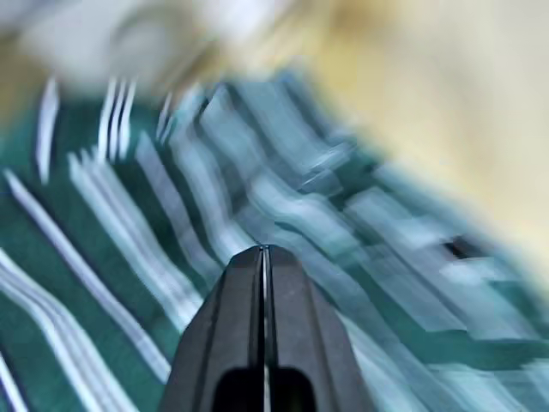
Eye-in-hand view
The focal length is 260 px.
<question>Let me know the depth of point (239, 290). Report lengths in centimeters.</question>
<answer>The camera is 7.0 cm from point (239, 290).</answer>
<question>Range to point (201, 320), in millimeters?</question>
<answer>It's roughly 66 mm from the lens.</answer>
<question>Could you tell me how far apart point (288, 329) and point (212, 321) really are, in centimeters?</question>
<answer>~1.9 cm</answer>
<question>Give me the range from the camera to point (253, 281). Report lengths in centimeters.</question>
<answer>Roughly 7.2 cm from the viewpoint.</answer>
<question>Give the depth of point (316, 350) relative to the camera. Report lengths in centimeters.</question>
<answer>Somewhere near 5.7 cm.</answer>
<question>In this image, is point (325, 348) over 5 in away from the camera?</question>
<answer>No.</answer>
